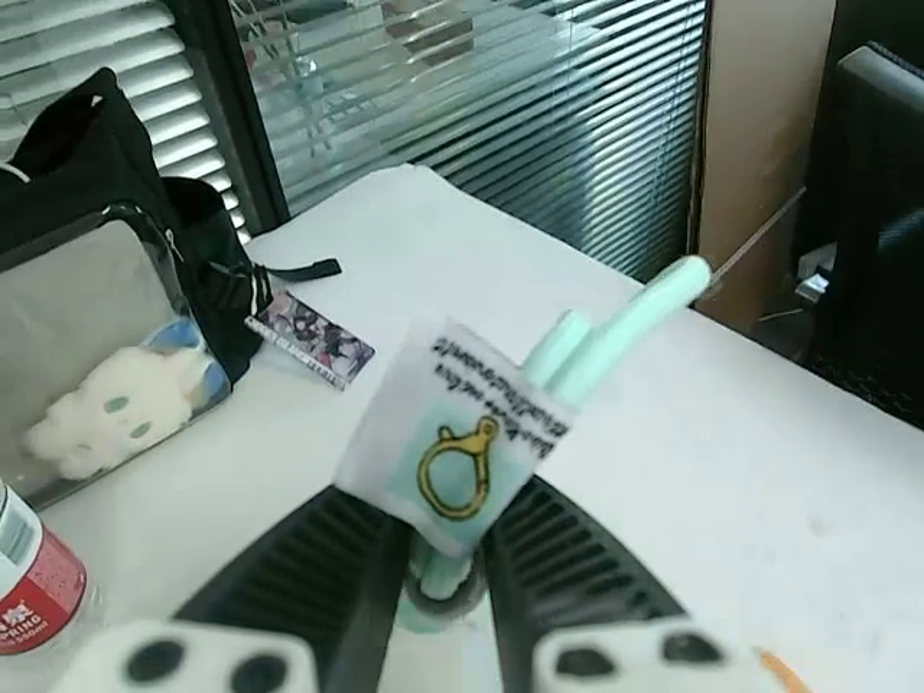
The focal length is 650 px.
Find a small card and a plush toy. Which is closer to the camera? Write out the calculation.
Small card: pixel (311, 340), depth ≈ 54.4 cm
Plush toy: pixel (127, 403), depth ≈ 45.9 cm
Compare the depths: 45.9 < 54.4
Closer to the camera: plush toy
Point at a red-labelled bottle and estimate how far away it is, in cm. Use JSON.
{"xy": [31, 578], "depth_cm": 35.7}
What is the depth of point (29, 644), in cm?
37.4
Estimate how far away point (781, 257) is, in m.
1.496
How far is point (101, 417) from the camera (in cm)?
45.2
